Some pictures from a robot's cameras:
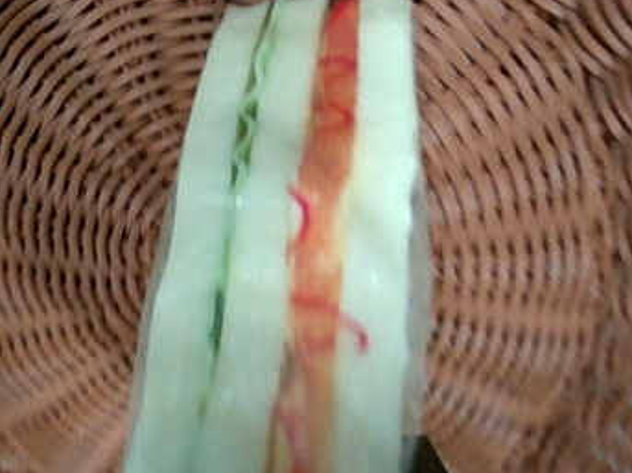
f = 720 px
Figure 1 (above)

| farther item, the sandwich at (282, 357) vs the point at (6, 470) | the point at (6, 470) |
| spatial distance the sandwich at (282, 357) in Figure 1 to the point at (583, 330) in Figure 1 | 113 millimeters |
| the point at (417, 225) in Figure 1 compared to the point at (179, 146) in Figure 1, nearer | the point at (417, 225) in Figure 1 |
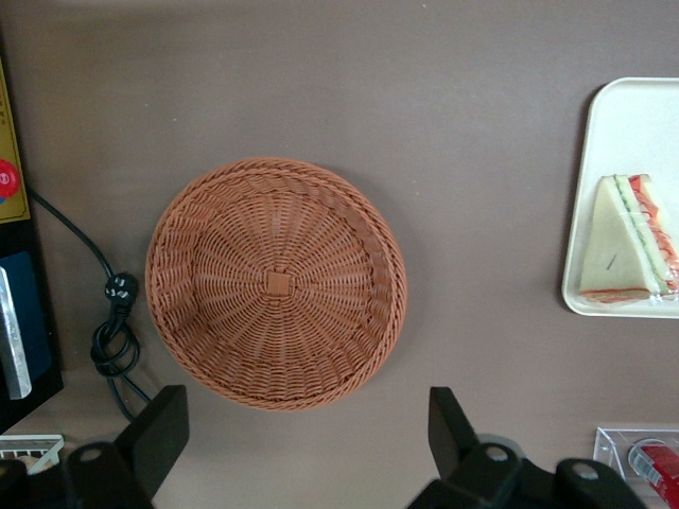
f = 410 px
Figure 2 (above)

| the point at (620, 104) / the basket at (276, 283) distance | 431 millimeters |
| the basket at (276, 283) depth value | 494 millimeters |
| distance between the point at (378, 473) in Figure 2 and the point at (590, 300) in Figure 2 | 357 millimeters |
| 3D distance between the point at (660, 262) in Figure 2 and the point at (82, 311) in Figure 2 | 662 millimeters |
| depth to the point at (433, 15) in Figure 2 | 434 millimeters |
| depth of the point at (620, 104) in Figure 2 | 442 millimeters |
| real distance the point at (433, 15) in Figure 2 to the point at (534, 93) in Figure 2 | 138 millimeters |
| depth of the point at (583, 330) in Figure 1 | 218 millimeters |
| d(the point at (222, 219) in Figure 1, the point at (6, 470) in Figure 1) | 145 millimeters |
